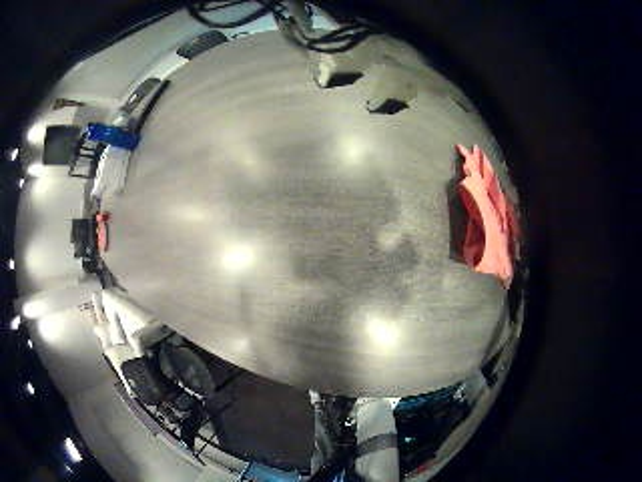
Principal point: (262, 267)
How much distance separates the camera from the surface at column 354, row 320 (centimeters)? Leave out the unit.

18

Tell me the distance from the camera to the surface at column 295, row 171. Use centimeters. Leave out the unit.

18

Checking: how far is the surface at column 354, row 320 from the surface at column 141, row 187 (centimeters)? Leave out the unit.

59

Depth of the surface at column 388, row 340 from the viewer (centimeters)? Leave out the unit.

16

Need depth of the surface at column 386, row 280 from the camera. Use centimeters. Leave out the unit.

16

